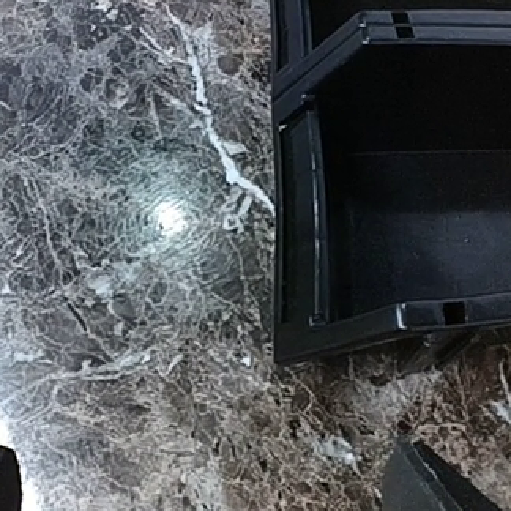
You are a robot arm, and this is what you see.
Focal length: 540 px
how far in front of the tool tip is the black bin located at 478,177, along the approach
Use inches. Approx. 6.4 inches
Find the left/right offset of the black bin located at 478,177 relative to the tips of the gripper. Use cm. Right: 13.6 centimeters
